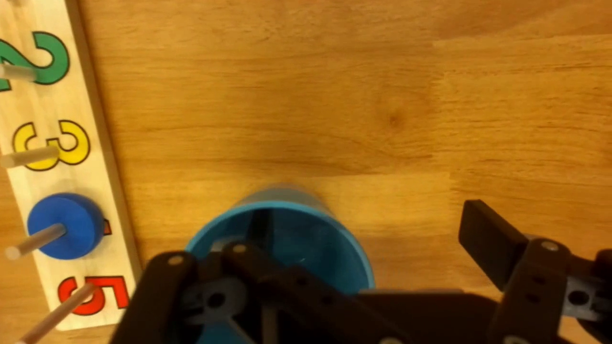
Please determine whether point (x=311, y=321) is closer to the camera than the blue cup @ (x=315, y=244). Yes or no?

yes

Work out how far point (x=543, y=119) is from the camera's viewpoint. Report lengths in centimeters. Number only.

20.4

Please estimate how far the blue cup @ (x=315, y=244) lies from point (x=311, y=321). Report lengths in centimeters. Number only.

13.1

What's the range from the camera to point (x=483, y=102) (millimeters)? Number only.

201

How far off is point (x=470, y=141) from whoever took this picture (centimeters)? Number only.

20.6

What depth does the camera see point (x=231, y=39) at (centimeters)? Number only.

19.2

